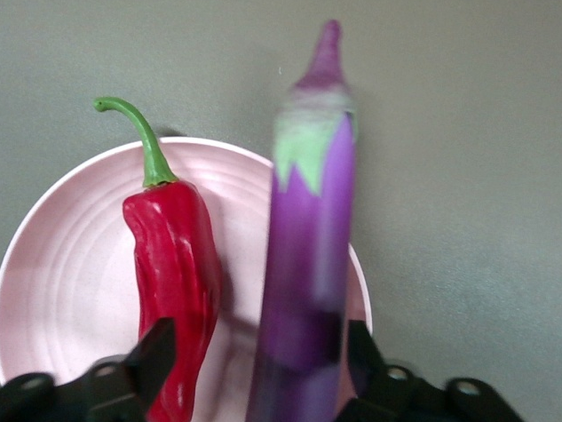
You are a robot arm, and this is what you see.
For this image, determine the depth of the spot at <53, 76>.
The depth is 8.1 in.
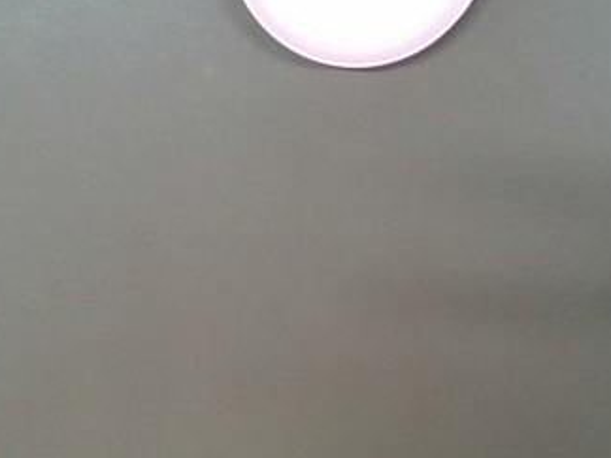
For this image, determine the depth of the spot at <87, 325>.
The depth is 25.5 in.
